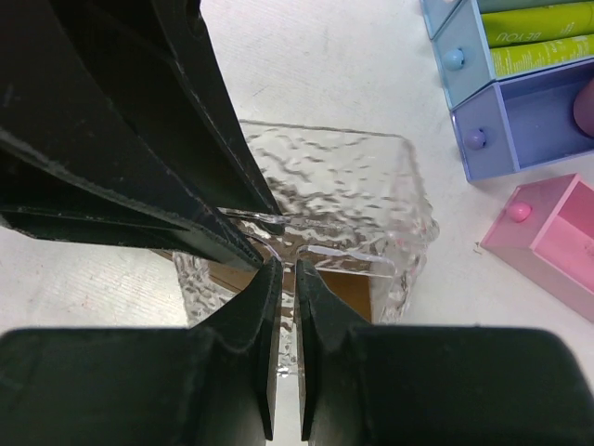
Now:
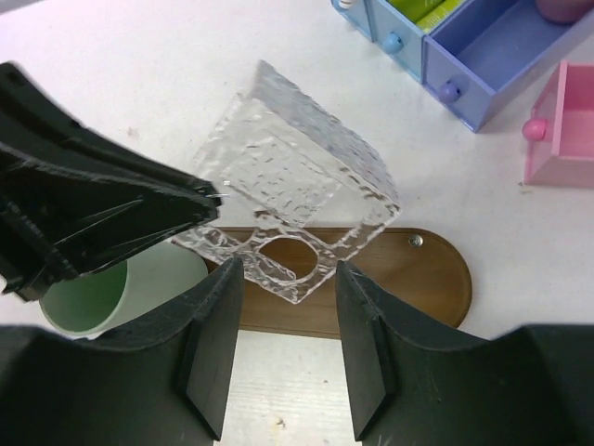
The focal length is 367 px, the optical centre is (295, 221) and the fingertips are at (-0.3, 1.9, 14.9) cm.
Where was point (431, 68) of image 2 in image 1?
[472, 106]
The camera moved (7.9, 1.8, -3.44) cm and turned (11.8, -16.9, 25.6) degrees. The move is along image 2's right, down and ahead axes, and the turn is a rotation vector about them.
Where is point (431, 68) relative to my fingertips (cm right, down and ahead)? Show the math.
Match in image 1: (472, 106)
Lens distortion: small
With the camera's turn undone = (472, 106) rotated by (-11.8, 16.9, -25.6) degrees = (545, 73)
Parallax in x = 545 - 431 = 114 px
Pixels from centre = 545 - 295 = 250 px
Depth = (focal length · move right - pixels from centre · move ahead) / parallax = (367 · 7.9 - 250 · (-3.44)) / 114 = (2899.3 - (-860)) / 114 = 3759.3 / 114 = 33.0 cm
Right of the camera ≈ 12.4 cm
Down from the camera ≈ -13.9 cm
Offset = (right, down, depth) - fingertips = (12.4, -13.9, 33.0) - (-0.3, 1.9, 14.9) = (12.7, -15.8, 18.1) cm
Would closing now pinch that exact spot? no
